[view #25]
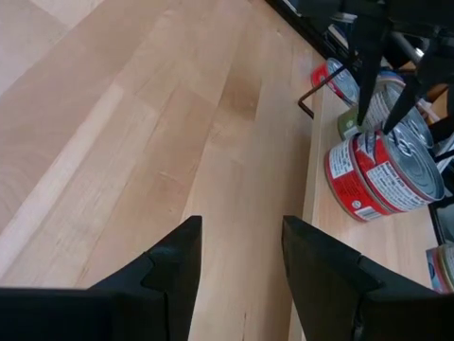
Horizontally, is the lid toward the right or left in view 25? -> Right.
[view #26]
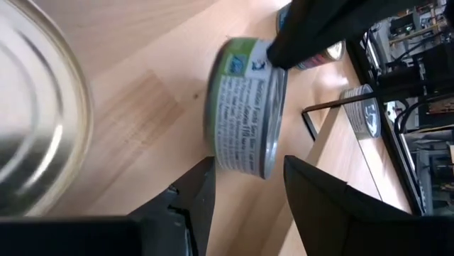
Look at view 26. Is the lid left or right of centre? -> Left.
